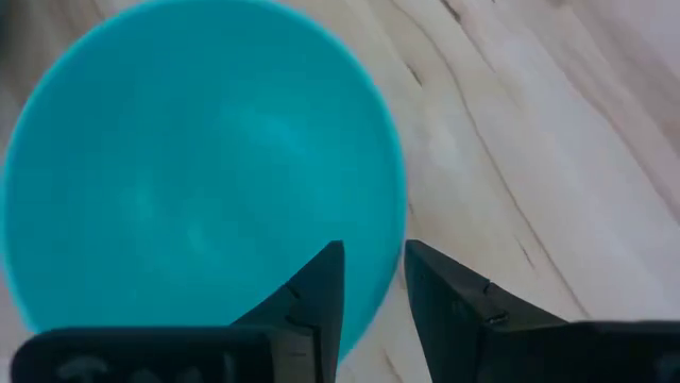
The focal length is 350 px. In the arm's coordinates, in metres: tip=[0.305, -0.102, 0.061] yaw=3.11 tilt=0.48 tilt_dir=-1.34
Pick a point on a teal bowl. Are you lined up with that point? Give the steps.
Teal bowl: pixel (204, 154)
Spot straight below the gripper: (375, 249)
Error right in the picture ≈ -0.089 m
Error up in the picture ≈ 0.045 m
Picture right, in the arm's axes = (cos(yaw), sin(yaw)) = (cos(3.11), sin(3.11)) = (-1.000, 0.032)
Picture up, in the arm's axes = (-sin(yaw), cos(yaw)) = (-0.032, -1.000)
Move = error right × picture right + error up × picture up = -0.089 × (-1.000, 0.032) + 0.045 × (-0.032, -1.000) = (0.088, -0.048) m
Target = tip + move = (0.305, -0.102) + (0.088, -0.048) = (0.393, -0.150) m
Distance to move = √(0.088² + (-0.048)²) = 0.100 m
Lined up (within 0.02 m)? 0.100 ≥ 0.02, so no
